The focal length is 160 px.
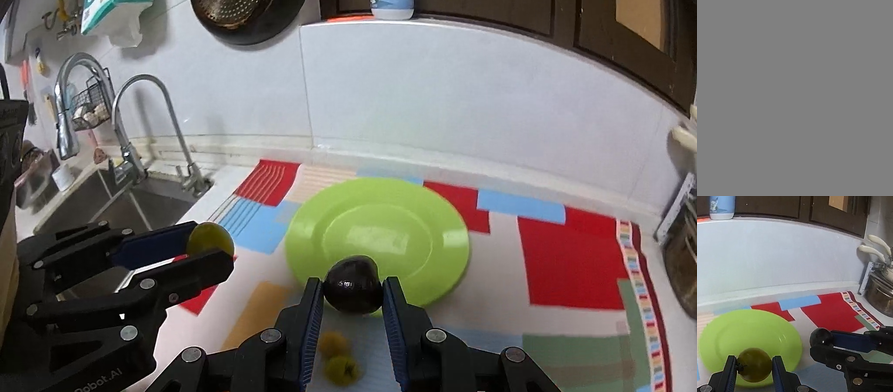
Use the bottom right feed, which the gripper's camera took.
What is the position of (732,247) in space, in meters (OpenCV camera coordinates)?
(-0.137, -0.113, 0.333)

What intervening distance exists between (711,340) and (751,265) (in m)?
0.21

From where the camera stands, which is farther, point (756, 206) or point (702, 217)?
point (756, 206)

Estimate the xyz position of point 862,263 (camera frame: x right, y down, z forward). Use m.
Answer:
(0.313, -0.145, 0.655)

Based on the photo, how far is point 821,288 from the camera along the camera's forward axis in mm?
551

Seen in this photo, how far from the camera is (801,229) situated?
1.356 ft

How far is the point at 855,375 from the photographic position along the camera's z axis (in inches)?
3.83

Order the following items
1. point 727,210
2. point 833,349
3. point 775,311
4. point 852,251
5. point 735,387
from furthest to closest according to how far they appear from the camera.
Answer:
point 852,251
point 775,311
point 727,210
point 735,387
point 833,349

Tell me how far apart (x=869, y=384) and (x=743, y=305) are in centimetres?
37.6

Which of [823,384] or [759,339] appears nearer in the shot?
[823,384]

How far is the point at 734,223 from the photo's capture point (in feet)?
1.01

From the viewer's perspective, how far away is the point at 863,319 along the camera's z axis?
51.4cm

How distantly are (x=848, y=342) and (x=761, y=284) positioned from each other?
0.32 m

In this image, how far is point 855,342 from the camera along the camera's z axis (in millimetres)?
149

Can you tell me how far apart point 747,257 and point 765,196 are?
0.635 ft

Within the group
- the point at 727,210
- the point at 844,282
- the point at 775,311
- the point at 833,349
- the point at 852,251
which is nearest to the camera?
the point at 833,349

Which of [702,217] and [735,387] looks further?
[702,217]

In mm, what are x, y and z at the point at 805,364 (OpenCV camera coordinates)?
(27, 142, 298)

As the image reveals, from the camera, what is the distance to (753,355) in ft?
0.33

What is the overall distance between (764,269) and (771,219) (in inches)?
5.90

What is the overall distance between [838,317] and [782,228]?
1.008 ft

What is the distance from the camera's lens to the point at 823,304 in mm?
521

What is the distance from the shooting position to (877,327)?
1.613 feet
